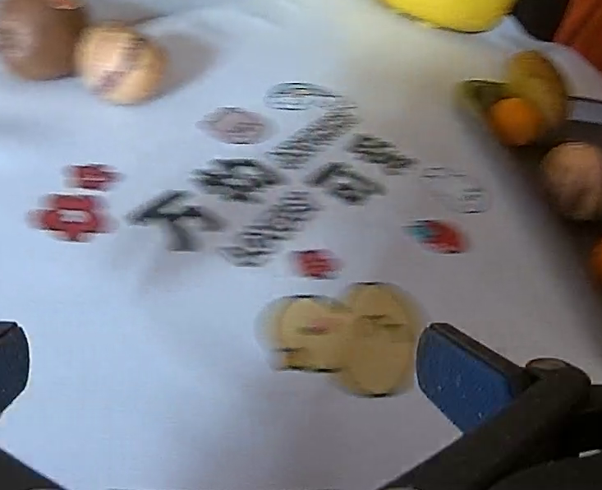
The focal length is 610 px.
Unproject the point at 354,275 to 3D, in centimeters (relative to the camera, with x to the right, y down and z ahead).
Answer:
(2.4, 1.4, 26.9)

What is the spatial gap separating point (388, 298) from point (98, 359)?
127 mm

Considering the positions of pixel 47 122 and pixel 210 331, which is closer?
pixel 210 331

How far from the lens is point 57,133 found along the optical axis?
0.936ft

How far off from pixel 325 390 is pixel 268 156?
149 millimetres

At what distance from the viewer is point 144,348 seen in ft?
0.681

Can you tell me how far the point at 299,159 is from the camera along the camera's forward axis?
330mm

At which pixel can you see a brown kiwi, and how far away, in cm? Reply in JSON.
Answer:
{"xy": [38, 30], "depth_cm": 28.9}

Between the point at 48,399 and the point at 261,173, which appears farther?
the point at 261,173

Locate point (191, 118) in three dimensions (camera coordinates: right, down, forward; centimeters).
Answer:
(-6.1, -7.0, 33.1)

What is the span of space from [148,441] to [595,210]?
0.293 meters

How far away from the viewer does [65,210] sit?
9.74 inches

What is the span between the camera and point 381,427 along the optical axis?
0.211 metres

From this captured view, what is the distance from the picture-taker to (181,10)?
44.5 centimetres

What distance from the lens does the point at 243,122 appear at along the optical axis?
0.344m

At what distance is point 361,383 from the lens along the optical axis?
0.735 ft

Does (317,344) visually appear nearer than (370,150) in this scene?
Yes

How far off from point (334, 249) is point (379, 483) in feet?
0.385
